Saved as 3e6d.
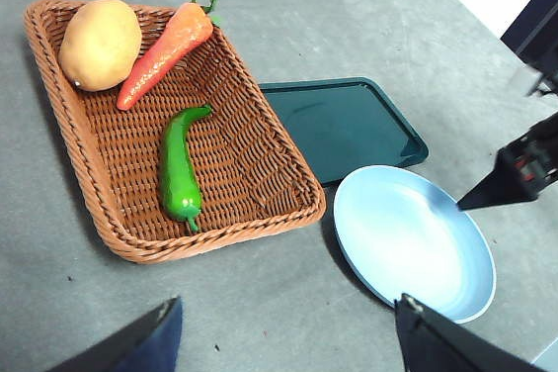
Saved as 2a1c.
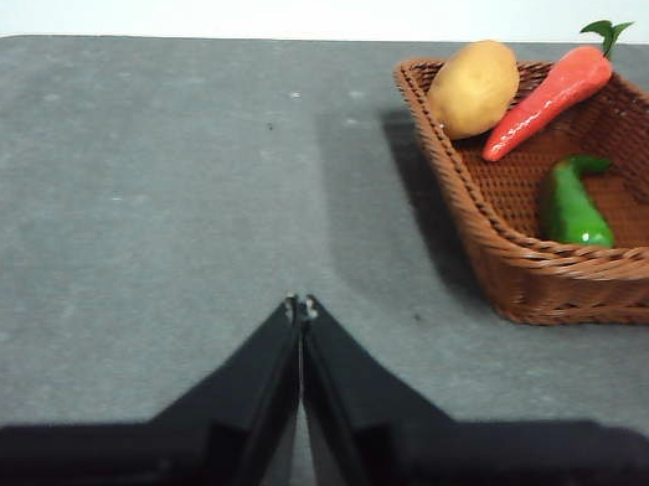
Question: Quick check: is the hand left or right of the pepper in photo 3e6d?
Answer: right

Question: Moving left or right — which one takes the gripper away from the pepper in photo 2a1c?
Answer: left

